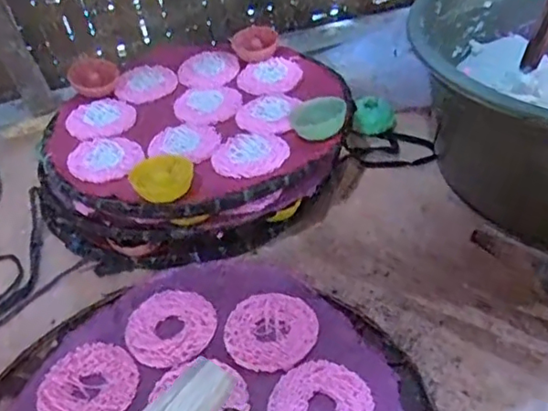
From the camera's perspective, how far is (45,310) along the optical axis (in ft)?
1.891

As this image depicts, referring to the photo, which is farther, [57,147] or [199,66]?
[199,66]

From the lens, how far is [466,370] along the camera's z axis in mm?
488

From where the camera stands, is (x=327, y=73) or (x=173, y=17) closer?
(x=327, y=73)

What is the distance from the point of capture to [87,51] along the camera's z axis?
97.8cm

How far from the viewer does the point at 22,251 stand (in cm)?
64.1

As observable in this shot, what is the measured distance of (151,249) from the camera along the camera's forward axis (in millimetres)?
602

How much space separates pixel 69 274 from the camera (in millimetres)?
614

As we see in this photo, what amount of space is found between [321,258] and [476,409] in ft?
0.671

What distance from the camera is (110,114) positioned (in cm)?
70.5

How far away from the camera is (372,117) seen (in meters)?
0.753

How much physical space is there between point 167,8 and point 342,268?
61.7cm

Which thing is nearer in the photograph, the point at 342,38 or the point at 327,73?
the point at 327,73

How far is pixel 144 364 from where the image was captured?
1.657 feet

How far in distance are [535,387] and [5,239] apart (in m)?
0.559

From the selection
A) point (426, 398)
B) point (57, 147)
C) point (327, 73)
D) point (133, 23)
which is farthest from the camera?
point (133, 23)

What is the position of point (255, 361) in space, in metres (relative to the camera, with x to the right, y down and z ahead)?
(-0.016, 0.133, 0.497)

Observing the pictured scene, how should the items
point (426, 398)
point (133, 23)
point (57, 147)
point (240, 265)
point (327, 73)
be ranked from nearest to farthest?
1. point (426, 398)
2. point (240, 265)
3. point (57, 147)
4. point (327, 73)
5. point (133, 23)

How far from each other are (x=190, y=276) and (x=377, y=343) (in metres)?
0.191

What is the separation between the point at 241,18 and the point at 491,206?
0.607m

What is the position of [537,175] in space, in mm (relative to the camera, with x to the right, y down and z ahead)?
(240, -27, 532)

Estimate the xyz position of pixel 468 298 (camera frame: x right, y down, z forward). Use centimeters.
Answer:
(18.2, 8.7, 54.9)

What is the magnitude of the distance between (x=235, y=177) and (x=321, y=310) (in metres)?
0.160
